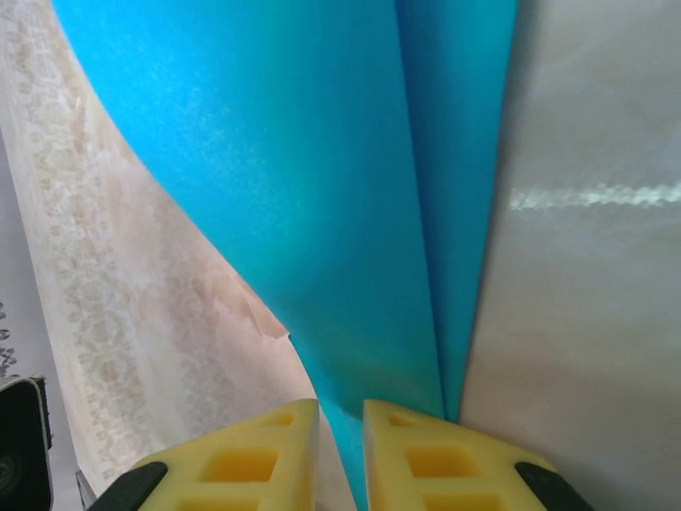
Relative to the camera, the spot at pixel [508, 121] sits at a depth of 6.3 cm.
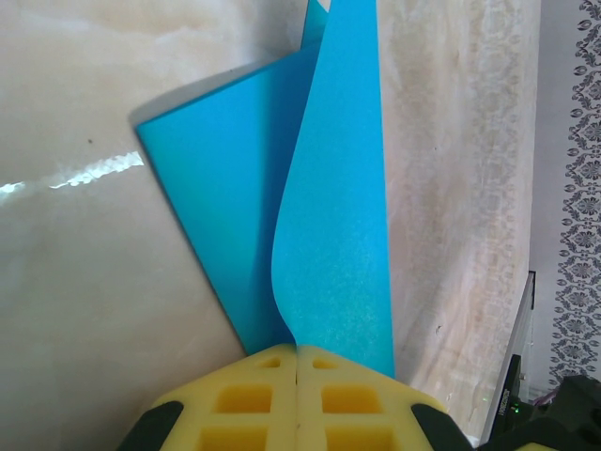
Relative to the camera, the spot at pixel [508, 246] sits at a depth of 40.7 cm.
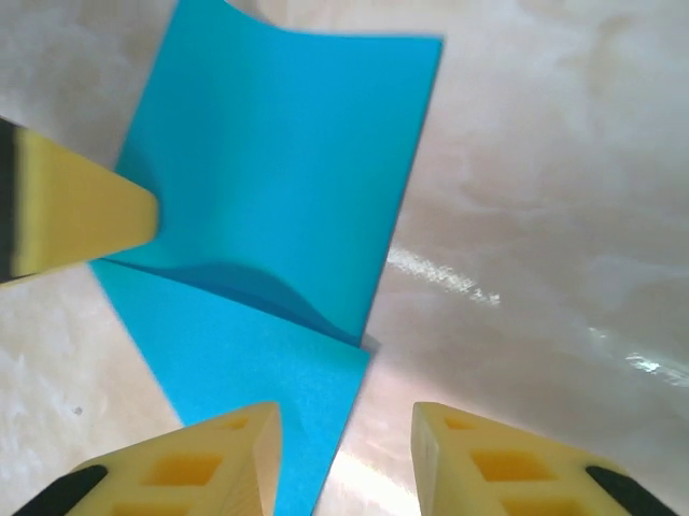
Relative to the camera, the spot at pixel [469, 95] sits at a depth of 12.5 cm.
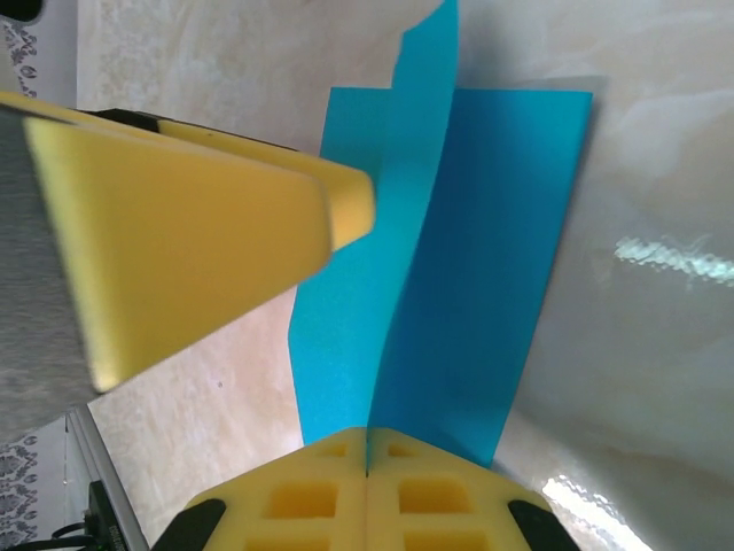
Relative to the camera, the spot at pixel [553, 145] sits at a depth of 9.4 cm.
